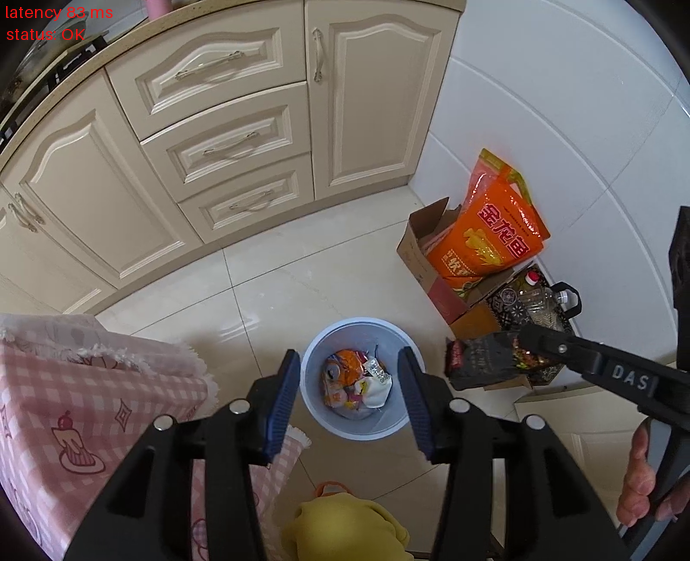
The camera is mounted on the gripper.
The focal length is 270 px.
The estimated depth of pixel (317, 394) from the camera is 56.7 centimetres.
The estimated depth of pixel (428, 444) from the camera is 6.8 centimetres.
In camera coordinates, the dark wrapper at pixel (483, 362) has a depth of 13.9 centimetres.
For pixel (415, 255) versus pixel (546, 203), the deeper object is pixel (415, 255).
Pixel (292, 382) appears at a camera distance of 10.3 centimetres.
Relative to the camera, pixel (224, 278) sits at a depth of 83.8 centimetres.
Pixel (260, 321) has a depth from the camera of 79.1 centimetres.
